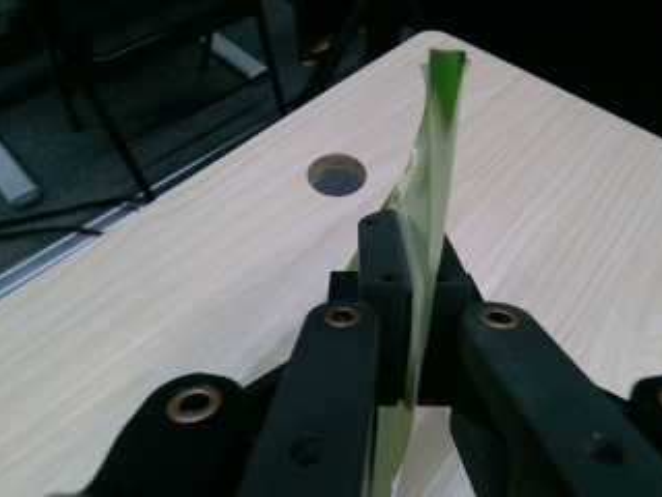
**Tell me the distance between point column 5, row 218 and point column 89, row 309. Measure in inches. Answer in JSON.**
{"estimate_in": 43.1}

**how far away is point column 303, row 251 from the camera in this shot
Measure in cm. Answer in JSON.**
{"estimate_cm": 33.5}

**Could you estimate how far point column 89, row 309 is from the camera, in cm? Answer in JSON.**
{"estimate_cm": 31.1}

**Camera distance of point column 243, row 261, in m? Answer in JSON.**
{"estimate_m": 0.330}

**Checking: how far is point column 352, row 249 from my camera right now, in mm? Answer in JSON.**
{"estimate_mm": 336}

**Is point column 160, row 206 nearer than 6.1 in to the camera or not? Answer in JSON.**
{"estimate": false}

